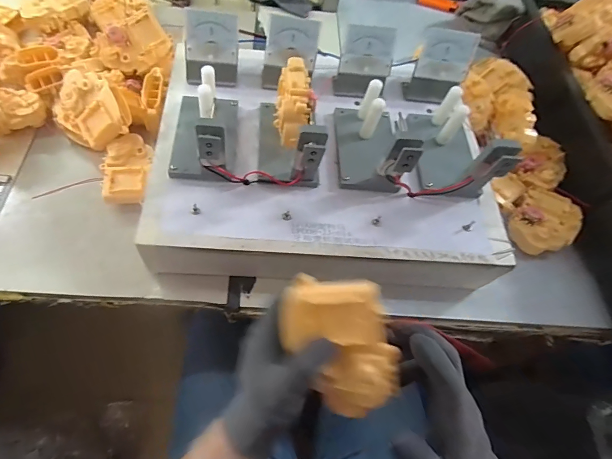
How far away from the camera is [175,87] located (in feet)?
1.475

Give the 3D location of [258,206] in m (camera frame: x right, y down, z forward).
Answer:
(-0.054, -0.024, 0.386)

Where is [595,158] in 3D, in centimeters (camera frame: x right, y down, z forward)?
(35.6, -8.8, 50.1)

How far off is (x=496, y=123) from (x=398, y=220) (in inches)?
10.49

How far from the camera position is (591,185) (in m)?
0.511

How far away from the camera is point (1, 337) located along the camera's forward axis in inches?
37.31

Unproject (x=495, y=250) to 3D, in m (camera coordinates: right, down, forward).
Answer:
(0.198, 0.023, 0.410)

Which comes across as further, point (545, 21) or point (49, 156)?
point (545, 21)

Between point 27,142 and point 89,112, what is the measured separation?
131mm

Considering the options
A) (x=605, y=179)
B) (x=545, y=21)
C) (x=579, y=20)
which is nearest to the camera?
(x=605, y=179)

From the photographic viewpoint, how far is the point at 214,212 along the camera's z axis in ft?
1.223

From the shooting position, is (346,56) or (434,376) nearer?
(434,376)

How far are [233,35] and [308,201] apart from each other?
0.730 feet

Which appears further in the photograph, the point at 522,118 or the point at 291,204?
the point at 522,118

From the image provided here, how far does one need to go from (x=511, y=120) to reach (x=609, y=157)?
0.118 metres

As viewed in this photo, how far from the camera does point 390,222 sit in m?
0.408

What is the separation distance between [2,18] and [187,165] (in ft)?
1.626

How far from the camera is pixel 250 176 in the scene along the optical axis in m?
0.400

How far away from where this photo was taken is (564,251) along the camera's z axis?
50.4cm

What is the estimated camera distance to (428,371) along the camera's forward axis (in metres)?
0.262

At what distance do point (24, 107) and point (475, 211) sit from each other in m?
0.592

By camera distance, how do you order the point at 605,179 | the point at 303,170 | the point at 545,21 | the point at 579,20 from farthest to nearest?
the point at 545,21 → the point at 579,20 → the point at 605,179 → the point at 303,170

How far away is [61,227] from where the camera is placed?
422mm
